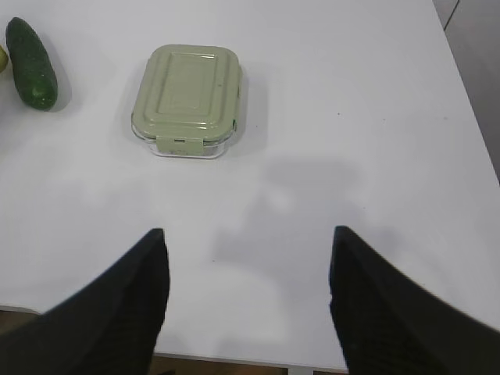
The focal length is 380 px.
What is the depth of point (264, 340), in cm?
31.8
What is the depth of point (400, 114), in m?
0.479
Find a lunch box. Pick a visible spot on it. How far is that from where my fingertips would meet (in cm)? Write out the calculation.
Where the fingertips would meet: at (248, 253), depth ≈ 12.1 cm
Lunch box: at (185, 98), depth ≈ 39.0 cm
Forward = object depth - fingertip depth = 39.0 - 12.1 = 26.9 cm
Right of the fingertips ≈ -6.6 cm
Down from the fingertips ≈ -10.1 cm
Distance = sqrt(forward^2 + right^2 + down^2) = sqrt(26.9^2 + (-6.6)^2 + (-10.1)^2) = 29.5 cm
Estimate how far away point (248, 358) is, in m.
0.310
